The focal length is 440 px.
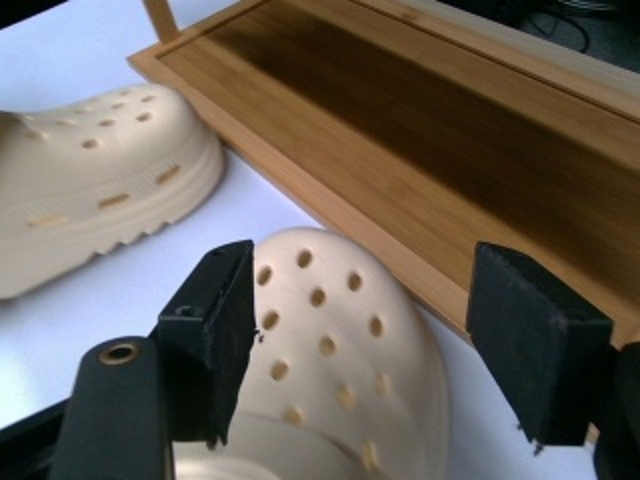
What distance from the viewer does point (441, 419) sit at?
0.185m

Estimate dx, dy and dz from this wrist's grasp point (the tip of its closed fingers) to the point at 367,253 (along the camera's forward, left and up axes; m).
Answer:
(0.083, -0.012, 0.001)

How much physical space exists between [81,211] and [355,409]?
20.7 cm

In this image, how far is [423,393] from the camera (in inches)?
6.56

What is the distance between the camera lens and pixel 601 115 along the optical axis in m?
0.305

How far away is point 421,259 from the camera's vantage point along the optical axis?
0.818ft

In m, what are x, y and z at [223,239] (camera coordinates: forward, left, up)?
(0.285, 0.064, 0.001)

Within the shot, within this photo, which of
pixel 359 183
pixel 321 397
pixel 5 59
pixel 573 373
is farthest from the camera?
pixel 5 59

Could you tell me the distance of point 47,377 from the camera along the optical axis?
242mm

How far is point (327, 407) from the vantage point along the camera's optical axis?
0.481ft

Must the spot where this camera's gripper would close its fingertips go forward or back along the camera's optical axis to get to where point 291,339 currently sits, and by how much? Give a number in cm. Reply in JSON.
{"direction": "forward", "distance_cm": 5.4}

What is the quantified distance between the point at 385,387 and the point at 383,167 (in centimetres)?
17.5

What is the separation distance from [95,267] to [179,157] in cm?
9.1

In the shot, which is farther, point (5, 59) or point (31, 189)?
point (5, 59)

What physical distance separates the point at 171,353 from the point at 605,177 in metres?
0.294

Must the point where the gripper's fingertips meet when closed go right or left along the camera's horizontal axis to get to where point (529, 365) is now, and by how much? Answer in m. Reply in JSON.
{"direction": "right", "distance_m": 0.028}

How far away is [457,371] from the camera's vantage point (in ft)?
0.721

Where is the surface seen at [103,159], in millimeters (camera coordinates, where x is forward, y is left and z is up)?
(254, 127, 48)

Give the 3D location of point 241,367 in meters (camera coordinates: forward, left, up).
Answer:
(0.087, 0.016, -0.026)

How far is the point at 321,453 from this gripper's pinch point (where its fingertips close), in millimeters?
60

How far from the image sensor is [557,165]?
28.3 cm

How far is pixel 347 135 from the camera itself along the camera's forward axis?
0.321 meters

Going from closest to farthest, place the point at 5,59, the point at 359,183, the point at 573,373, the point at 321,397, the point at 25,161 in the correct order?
the point at 573,373 < the point at 321,397 < the point at 25,161 < the point at 359,183 < the point at 5,59

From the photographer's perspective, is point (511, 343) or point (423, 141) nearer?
point (511, 343)

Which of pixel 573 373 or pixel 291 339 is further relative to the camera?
pixel 291 339

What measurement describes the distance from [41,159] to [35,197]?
0.071ft

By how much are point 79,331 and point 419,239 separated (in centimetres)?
21.0
